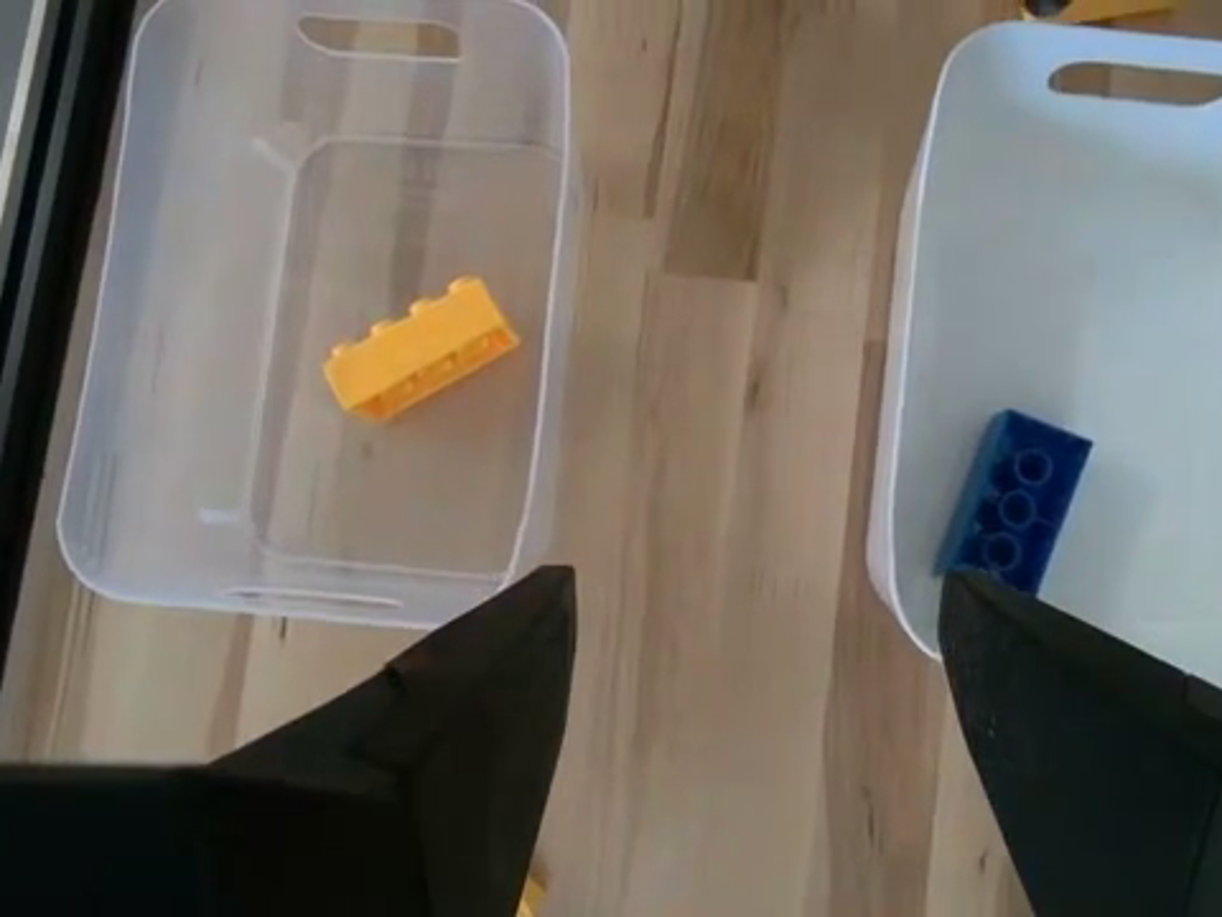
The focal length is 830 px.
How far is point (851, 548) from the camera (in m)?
0.32
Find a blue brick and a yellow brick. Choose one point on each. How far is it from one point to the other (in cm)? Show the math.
Blue brick: at (1017, 497), depth ≈ 29.3 cm
Yellow brick: at (421, 350), depth ≈ 29.3 cm
Difference across the image ≈ 21.8 cm
Depth difference = 29.3 − 29.3 = 0.0 cm
Straight-line distance = √(difference across the image² + depth difference²) = √(21.8² + 0.0²) = 21.8 cm
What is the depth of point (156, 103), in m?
0.34
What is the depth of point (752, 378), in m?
0.32
